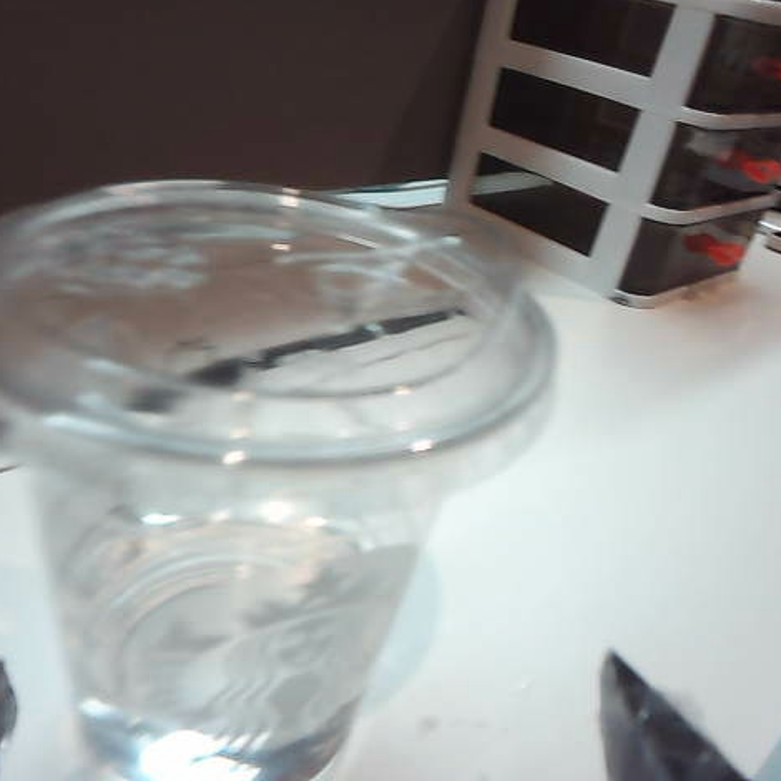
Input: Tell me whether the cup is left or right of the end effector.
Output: left
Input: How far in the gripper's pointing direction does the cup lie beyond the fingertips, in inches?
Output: 5.2
